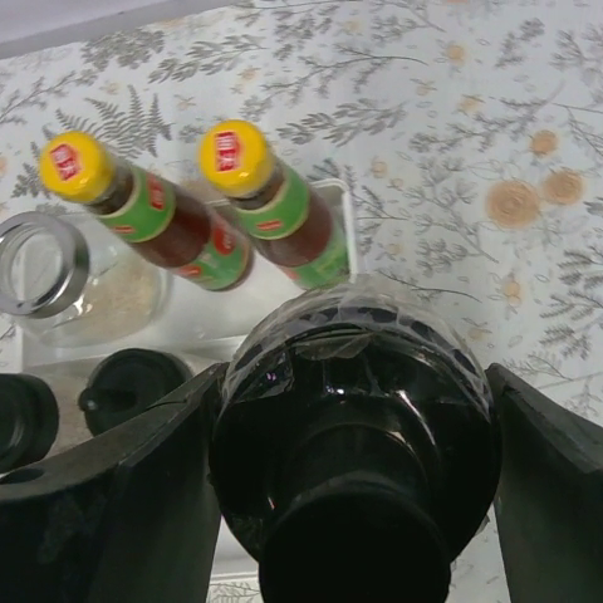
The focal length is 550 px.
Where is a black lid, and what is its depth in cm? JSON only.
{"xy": [136, 376], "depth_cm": 31.2}
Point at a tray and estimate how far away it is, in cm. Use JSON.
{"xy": [202, 323], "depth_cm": 43.2}
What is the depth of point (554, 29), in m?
0.433
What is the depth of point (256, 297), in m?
0.429
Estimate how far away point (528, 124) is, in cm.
42.2
